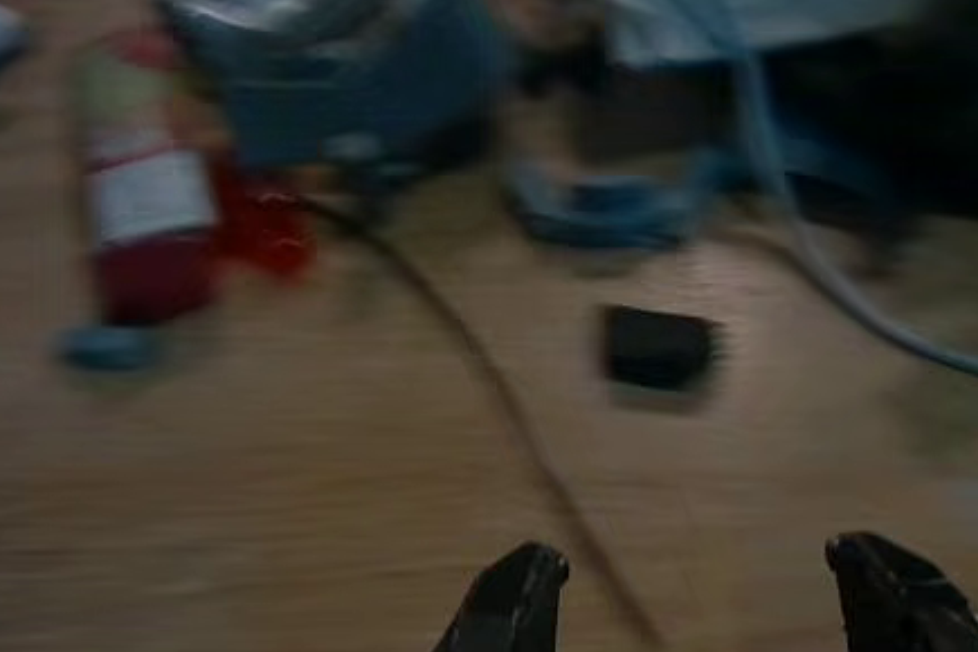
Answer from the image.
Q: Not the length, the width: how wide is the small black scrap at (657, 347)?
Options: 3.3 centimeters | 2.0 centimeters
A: 2.0 centimeters
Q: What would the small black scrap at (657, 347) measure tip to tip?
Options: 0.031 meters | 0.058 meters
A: 0.031 meters
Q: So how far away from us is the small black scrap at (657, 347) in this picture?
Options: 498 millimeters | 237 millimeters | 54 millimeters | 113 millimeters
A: 237 millimeters
